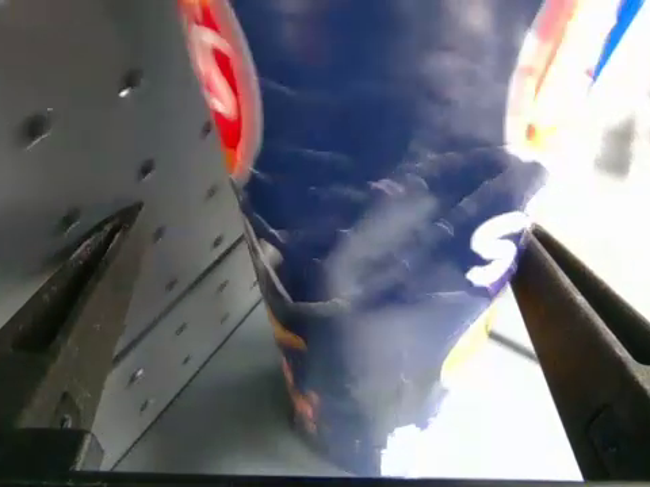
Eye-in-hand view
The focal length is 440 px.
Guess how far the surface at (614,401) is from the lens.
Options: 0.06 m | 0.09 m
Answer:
0.09 m
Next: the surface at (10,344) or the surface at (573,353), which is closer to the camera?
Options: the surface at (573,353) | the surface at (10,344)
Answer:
the surface at (10,344)
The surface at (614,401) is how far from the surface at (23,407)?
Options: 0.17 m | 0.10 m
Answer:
0.10 m
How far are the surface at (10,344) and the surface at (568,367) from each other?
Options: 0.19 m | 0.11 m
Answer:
0.11 m
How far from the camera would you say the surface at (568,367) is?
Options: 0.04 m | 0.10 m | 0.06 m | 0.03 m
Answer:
0.10 m
